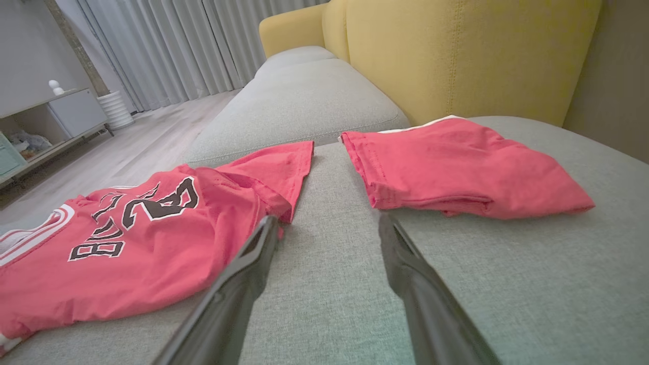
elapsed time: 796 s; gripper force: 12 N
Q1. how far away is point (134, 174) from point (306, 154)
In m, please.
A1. The estimated distance from point (134, 174) to point (306, 154) is 1.607 m.

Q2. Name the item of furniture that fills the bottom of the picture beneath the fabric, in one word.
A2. Sofa

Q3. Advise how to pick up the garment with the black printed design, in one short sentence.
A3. Pinch a loose fold of the fabric gently and lift it slowly so it doesn't snag or drag.

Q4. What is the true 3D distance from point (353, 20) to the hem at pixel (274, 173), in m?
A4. Measured in 3D, the distance from point (353, 20) to the hem at pixel (274, 173) is 1.168 m.

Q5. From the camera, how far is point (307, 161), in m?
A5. The depth of point (307, 161) is 0.316 m.

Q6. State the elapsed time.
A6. 796 s

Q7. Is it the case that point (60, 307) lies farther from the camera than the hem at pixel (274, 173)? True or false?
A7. false

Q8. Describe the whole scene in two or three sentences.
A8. Two pinkish-red pieces of clothing lie on a grey-green sofa with a yellow backrest, and the left one has a black printed design with white outlines. Two dark gripper fingers reach in from the bottom of the view. Behind the sofa are a pale wooden floor, grey curtains and a low cabinet.

